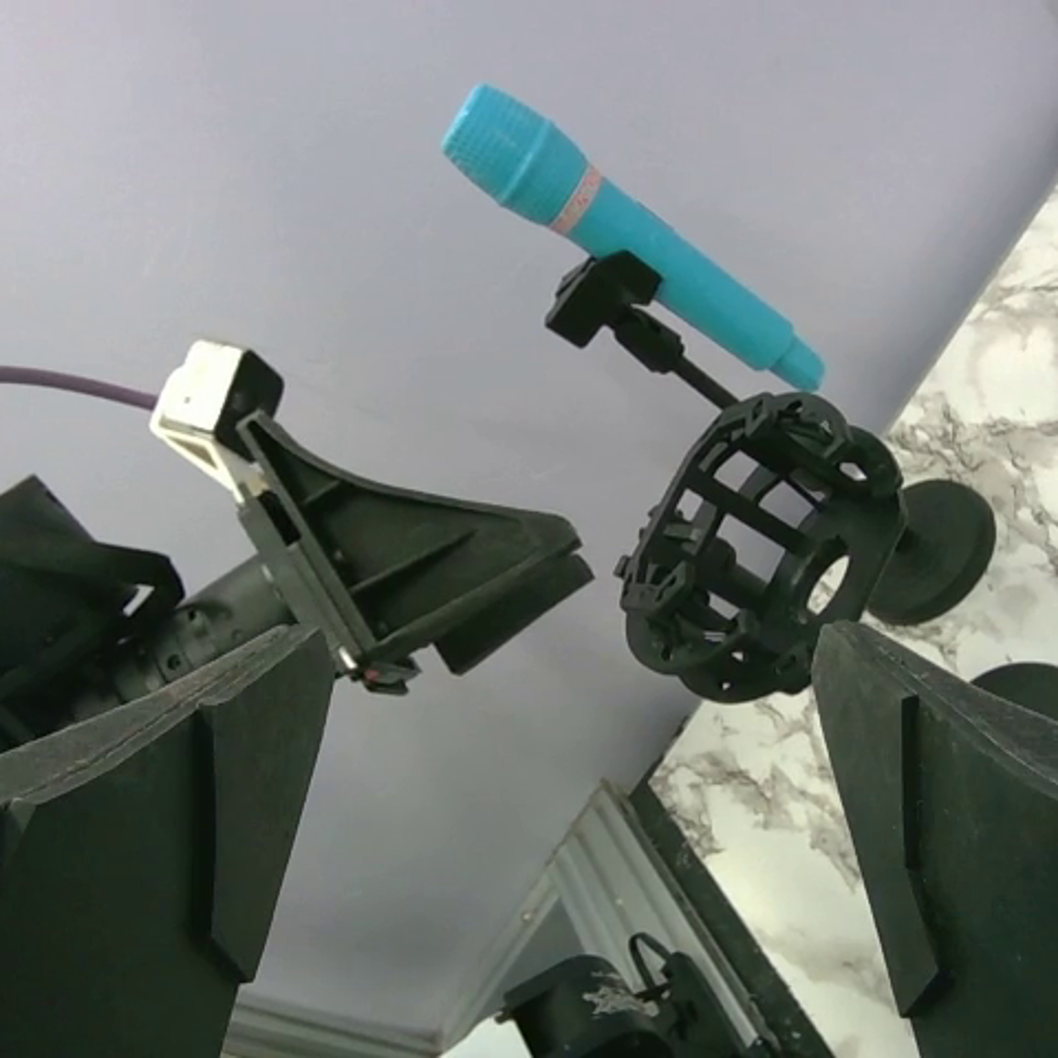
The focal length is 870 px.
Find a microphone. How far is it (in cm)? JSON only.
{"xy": [514, 153], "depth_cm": 39.1}
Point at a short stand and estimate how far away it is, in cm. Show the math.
Location: (944, 549)
Edges: (916, 623), (960, 484)
Span in the image = √((960 - 916)² + (623 - 484)²) = 146 px
Real span ≈ 10.1 cm
Distance = focal length × real span / span in the image = 870 × 10.1 / 146 = 60.2 cm
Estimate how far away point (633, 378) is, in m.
0.666
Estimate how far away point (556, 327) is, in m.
0.471
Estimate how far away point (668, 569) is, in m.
0.302
